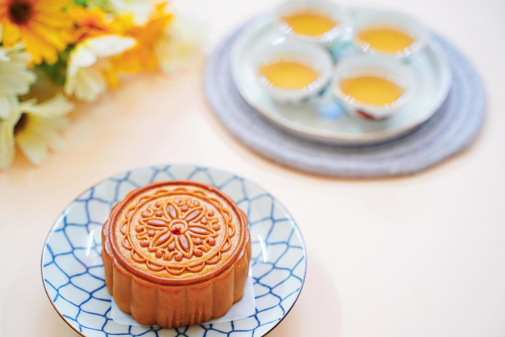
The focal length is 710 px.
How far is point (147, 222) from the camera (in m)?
0.408
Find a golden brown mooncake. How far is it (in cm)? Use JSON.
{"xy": [176, 253], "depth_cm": 39.4}
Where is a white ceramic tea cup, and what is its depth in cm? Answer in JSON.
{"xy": [374, 71], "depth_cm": 54.6}
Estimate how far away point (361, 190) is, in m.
0.491
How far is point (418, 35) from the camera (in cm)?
57.6
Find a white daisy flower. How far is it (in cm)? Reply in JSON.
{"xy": [93, 65], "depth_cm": 48.3}
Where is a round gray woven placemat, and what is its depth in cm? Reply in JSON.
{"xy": [353, 157], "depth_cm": 50.5}
